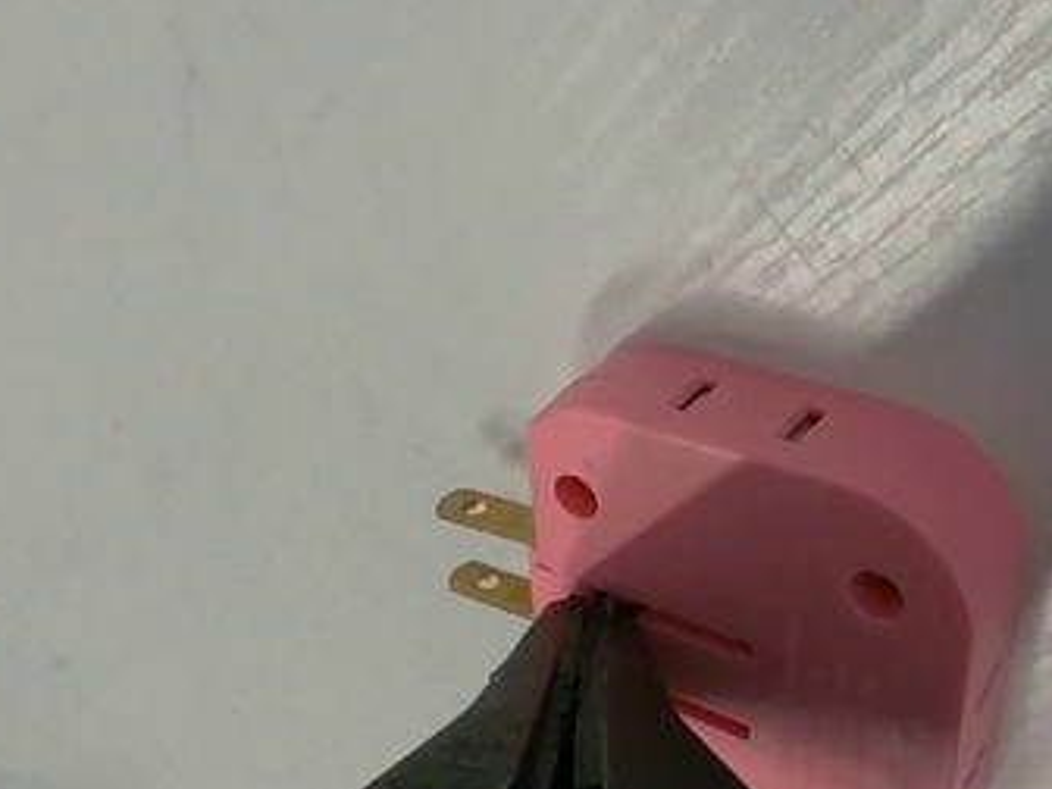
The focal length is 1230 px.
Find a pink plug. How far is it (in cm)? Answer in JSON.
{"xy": [818, 543], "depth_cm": 11.8}
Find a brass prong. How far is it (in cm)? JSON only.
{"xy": [486, 511], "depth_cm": 16.8}
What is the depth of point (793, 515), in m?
0.118
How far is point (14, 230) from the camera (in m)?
0.200
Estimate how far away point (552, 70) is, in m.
0.128
